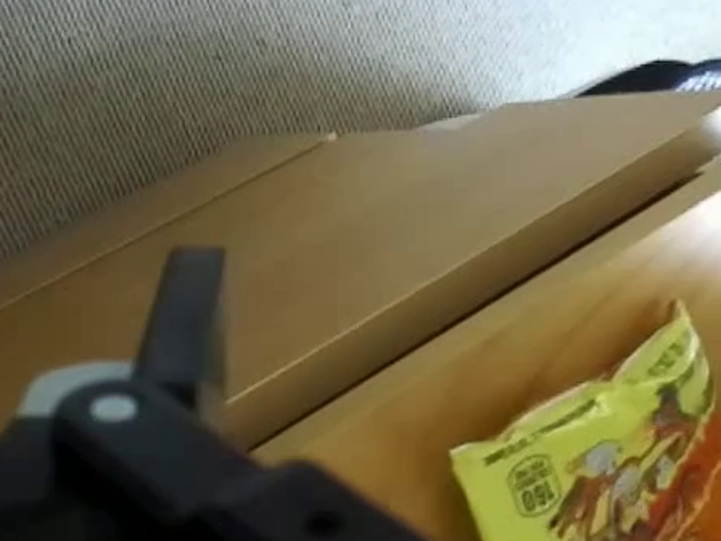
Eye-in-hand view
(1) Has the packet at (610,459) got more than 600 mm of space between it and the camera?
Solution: no
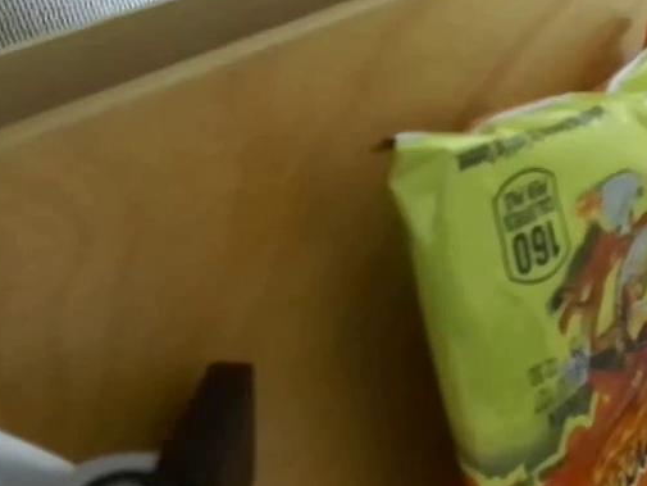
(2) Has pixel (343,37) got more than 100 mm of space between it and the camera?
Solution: yes
